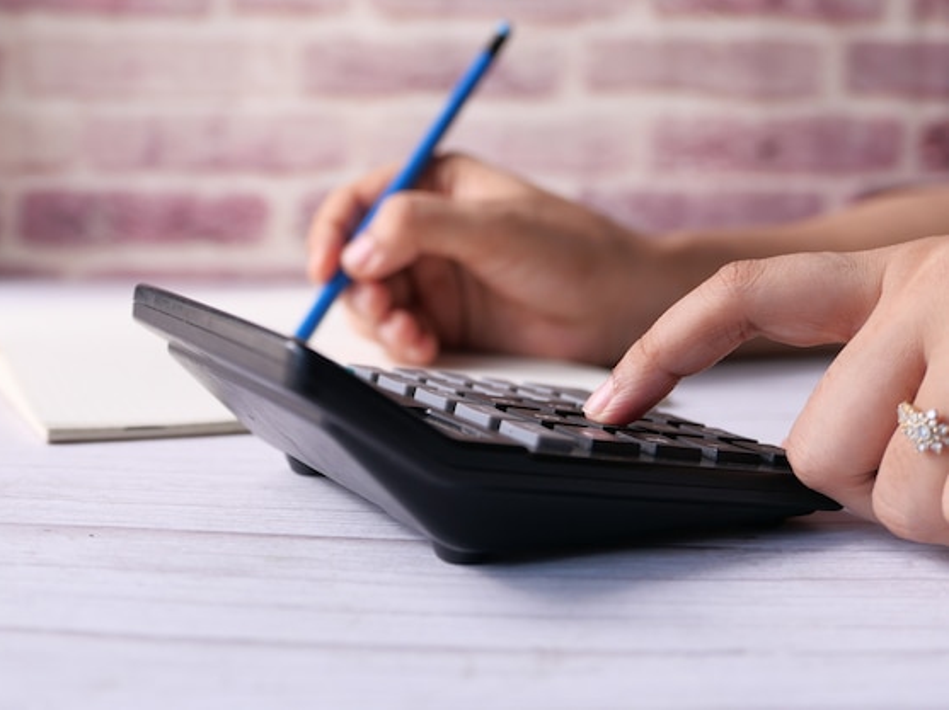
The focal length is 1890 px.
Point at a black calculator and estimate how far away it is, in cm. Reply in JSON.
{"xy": [477, 448], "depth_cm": 41.5}
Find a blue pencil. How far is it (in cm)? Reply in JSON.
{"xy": [411, 169], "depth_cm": 71.6}
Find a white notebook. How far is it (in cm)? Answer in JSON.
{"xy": [138, 370], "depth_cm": 60.0}
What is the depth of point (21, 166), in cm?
95.3
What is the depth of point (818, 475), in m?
0.450
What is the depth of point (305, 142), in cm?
95.2
